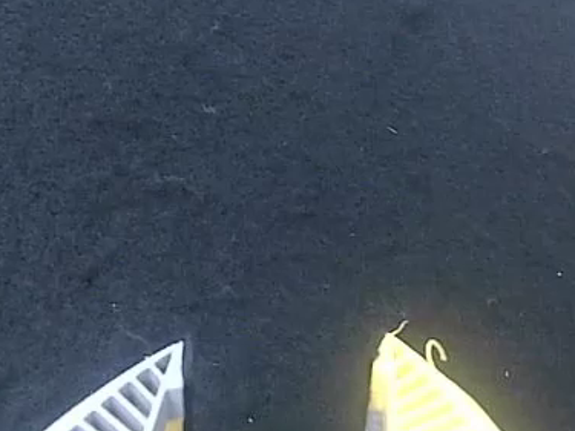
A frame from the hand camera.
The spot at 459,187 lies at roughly 25.3cm from the camera.
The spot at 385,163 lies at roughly 25.1cm from the camera.
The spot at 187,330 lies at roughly 19.8cm from the camera.
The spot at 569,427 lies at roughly 21.1cm from the camera.
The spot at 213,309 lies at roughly 20.4cm from the camera.
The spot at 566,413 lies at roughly 21.3cm from the camera.
